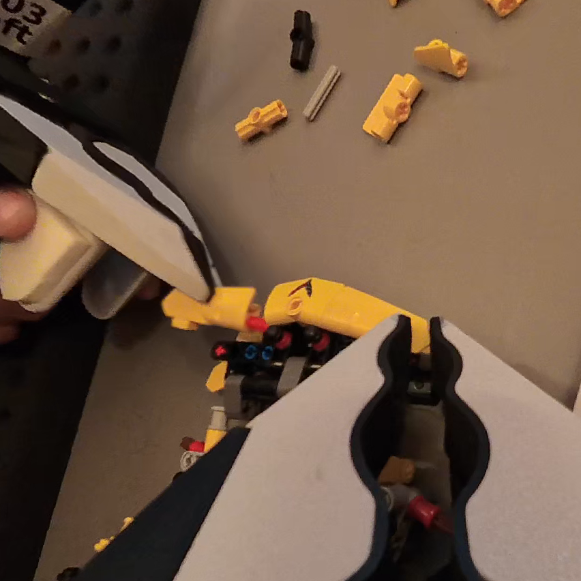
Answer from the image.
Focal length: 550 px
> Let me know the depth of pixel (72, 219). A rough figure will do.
Estimated at 22 centimeters.
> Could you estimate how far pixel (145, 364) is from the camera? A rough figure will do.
The camera is 28 centimeters from pixel (145, 364).
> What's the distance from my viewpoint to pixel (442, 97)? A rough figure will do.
21 centimeters or so.
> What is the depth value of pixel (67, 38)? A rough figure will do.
Somewhere near 36 centimeters.
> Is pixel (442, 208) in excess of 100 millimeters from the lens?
Yes.
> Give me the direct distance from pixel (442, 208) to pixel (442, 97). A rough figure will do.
It's about 4 centimeters.
